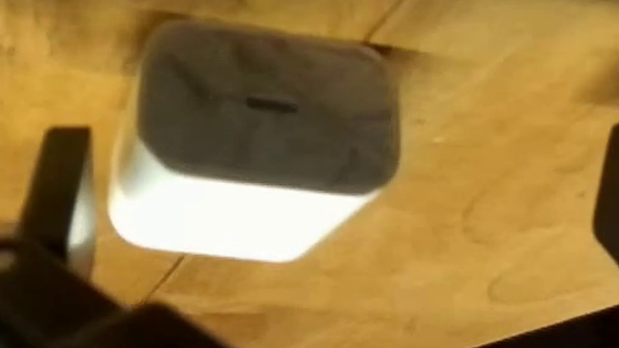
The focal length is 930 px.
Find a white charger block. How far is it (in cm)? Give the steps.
Position in the image: (257, 148)
Edge pixels: (123, 127), (396, 167)
Apparent size = sqrt((396 - 123)**2 + (167 - 127)**2) = 276 px
Physical size ~ 4.4 cm
Depth = focal length * physical size / apparent size = 930 * 4.4 / 276 = 14.8 cm
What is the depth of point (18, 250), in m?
0.112
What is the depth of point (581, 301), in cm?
32.2
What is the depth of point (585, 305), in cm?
33.0
